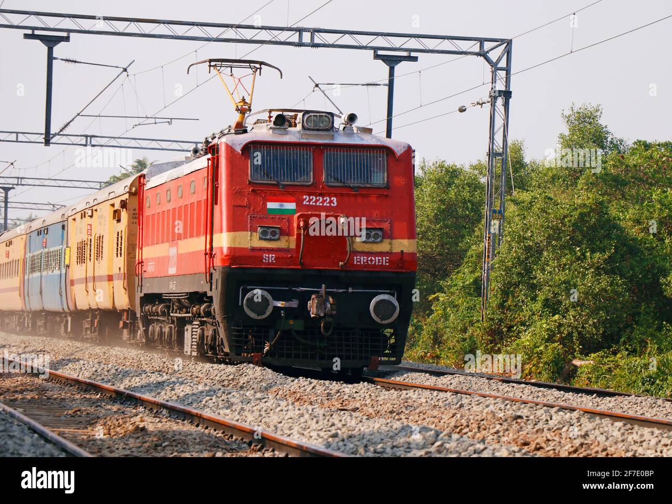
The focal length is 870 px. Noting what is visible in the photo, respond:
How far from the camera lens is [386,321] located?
1371 cm

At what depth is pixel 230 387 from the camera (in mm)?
13041

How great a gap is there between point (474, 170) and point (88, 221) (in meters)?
30.1

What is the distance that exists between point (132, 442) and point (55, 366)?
10663mm

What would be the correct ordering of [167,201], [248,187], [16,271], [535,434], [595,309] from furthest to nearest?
[16,271] → [595,309] → [167,201] → [248,187] → [535,434]

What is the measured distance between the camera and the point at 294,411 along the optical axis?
999cm

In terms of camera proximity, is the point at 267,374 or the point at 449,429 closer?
the point at 449,429

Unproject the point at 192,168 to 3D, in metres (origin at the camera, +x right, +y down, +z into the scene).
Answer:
(-2.52, -1.46, 15.18)

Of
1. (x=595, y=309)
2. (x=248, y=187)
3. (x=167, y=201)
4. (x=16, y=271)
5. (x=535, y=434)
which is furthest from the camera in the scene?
(x=16, y=271)

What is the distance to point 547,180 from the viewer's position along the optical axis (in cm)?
4398

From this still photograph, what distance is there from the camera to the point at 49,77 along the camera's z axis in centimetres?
2331

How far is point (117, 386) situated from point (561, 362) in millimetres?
12865

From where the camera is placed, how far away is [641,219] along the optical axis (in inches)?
1067

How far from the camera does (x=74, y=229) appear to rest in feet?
84.9

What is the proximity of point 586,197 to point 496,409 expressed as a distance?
55.1 ft

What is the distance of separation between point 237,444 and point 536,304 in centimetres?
1697

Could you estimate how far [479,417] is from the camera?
375 inches

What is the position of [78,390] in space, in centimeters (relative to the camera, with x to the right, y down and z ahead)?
(-413, 222, 1392)

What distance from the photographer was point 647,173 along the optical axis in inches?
1573

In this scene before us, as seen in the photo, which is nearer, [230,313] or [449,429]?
[449,429]

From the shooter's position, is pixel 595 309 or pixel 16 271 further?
pixel 16 271

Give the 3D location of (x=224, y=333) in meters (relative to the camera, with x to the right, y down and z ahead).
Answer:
(-1.77, 1.29, 13.70)

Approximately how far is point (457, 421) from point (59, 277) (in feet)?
67.8
